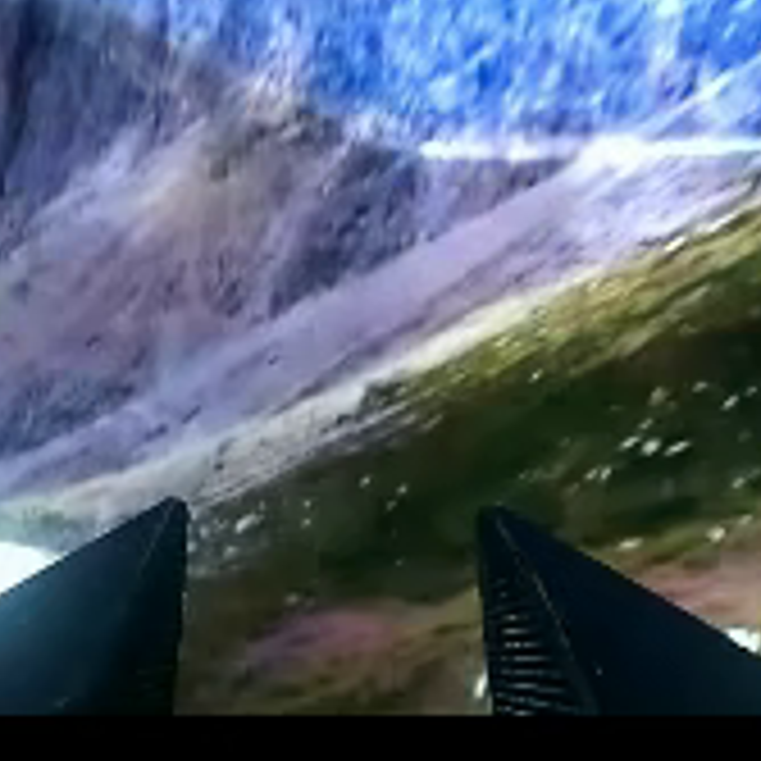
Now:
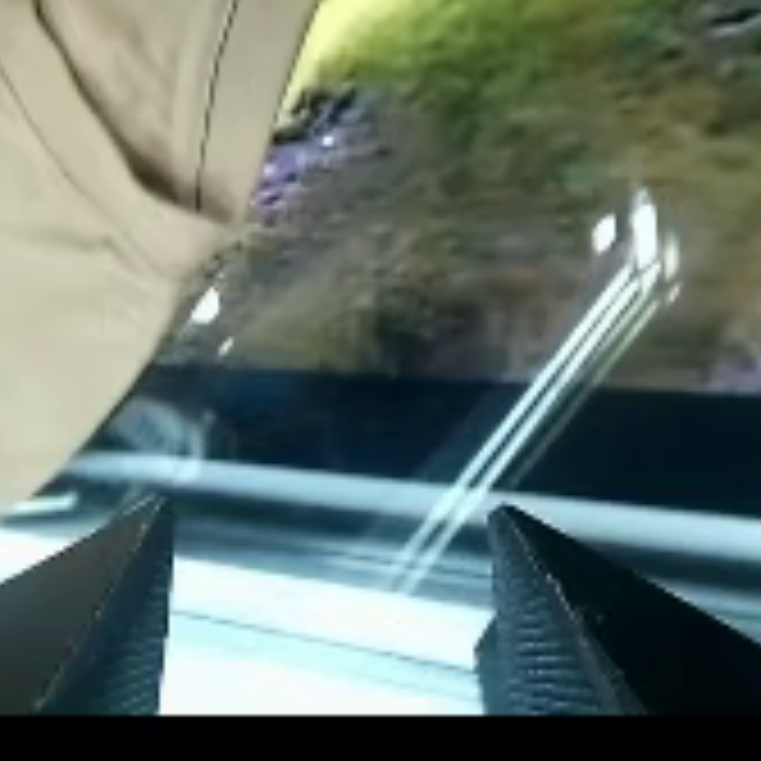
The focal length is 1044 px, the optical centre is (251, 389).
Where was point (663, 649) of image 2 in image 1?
on the gripper
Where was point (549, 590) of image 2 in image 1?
on the gripper
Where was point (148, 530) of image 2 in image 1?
on the gripper
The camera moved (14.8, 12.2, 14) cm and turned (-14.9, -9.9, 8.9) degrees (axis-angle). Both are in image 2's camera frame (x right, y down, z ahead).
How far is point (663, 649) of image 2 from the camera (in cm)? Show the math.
Match in image 1: it moves with the camera, so can't triangulate
Depth by eye ≈ 11.9 cm
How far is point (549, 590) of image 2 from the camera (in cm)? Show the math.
Match in image 1: it moves with the camera, so can't triangulate
Depth by eye ≈ 13.8 cm
